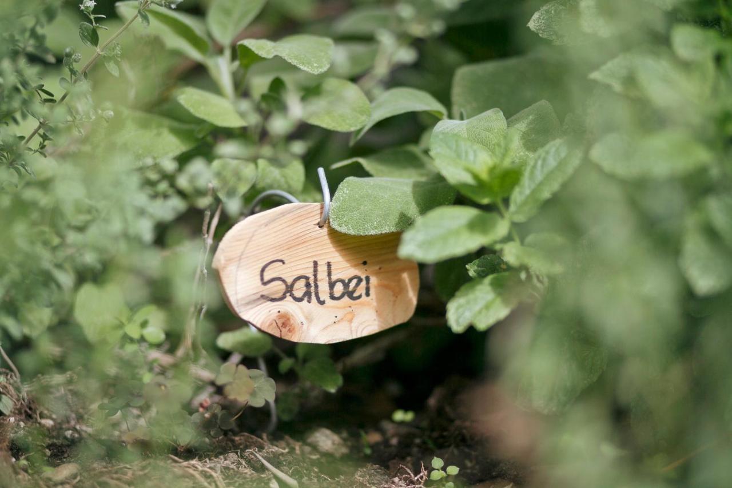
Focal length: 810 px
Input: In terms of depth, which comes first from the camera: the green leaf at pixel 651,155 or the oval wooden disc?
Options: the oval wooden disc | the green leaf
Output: the green leaf
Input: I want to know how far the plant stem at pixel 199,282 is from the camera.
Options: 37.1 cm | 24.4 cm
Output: 37.1 cm
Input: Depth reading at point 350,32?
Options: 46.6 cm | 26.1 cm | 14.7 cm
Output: 46.6 cm
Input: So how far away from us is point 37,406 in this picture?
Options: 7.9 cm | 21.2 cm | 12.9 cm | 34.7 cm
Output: 34.7 cm
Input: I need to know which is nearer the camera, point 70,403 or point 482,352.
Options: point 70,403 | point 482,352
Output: point 70,403
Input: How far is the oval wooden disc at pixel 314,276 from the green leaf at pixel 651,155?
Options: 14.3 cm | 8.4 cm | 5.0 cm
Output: 14.3 cm
